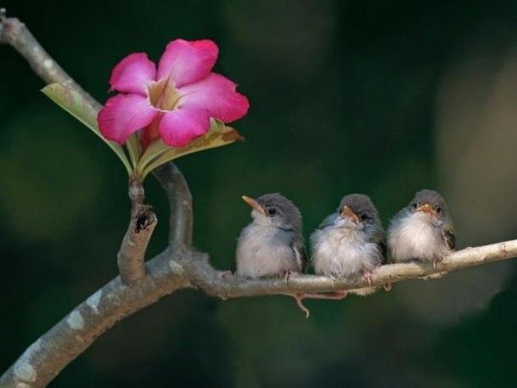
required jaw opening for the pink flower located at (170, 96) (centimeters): 6.4
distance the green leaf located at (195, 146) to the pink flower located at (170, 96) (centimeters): 2.7
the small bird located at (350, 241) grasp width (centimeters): 3.9
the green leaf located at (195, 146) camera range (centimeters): 72.2
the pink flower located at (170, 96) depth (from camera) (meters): 0.719
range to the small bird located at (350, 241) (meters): 0.783
